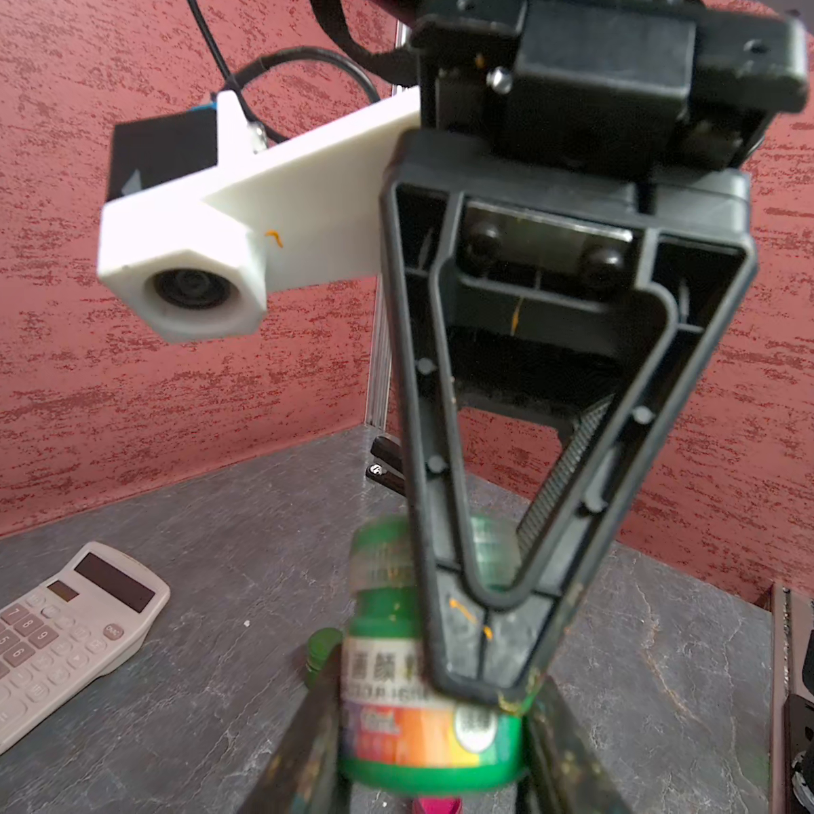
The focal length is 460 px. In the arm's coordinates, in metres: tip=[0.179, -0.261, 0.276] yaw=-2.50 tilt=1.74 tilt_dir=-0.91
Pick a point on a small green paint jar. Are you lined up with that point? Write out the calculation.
Small green paint jar: at (405, 732)
Spot straight below the gripper: (431, 662)
Error right in the image ≈ -0.006 m
Error up in the image ≈ -0.026 m
Image right, in the arm's axes = (cos(yaw), sin(yaw)) = (cos(-2.50), sin(-2.50)) = (-0.801, -0.598)
Image up, in the arm's axes = (-sin(yaw), cos(yaw)) = (0.598, -0.801)
Move = error right × image right + error up × image up = -0.006 × (-0.801, -0.598) + (-0.026) × (0.598, -0.801) = (-0.011, 0.024) m
Target = tip + move = (0.179, -0.261) + (-0.011, 0.024) = (0.168, -0.237) m
Length of the move = √((-0.011)² + 0.024²) = 0.026 m
Lined up (within 0.02 m)? 0.026 ≥ 0.02, so no
